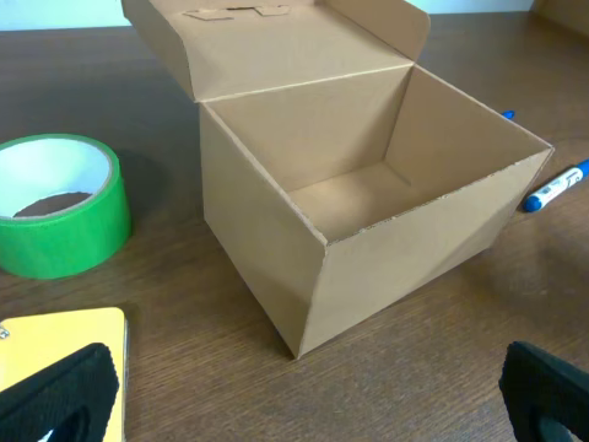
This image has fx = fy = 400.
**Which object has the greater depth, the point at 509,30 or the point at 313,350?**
I think the point at 509,30.

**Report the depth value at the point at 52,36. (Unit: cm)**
It's about 49.6 cm away.

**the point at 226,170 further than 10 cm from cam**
Yes

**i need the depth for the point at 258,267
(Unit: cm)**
Roughly 24.3 cm.

